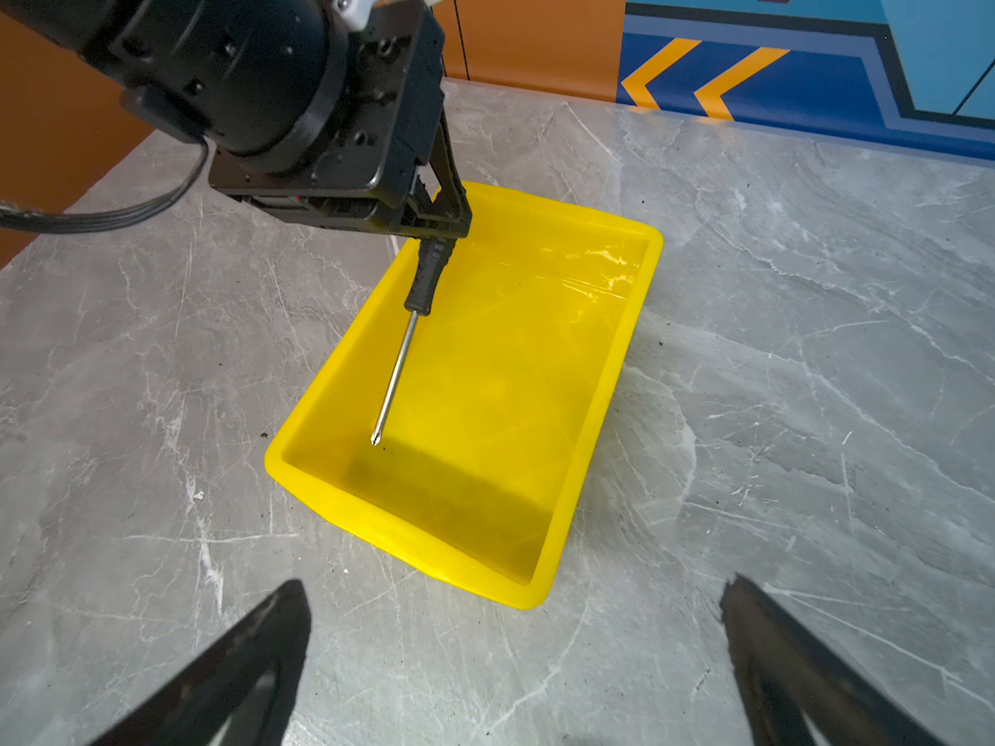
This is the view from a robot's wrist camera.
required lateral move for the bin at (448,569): left
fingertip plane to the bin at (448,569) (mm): 83
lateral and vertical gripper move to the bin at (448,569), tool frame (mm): 36 to the left, 90 down
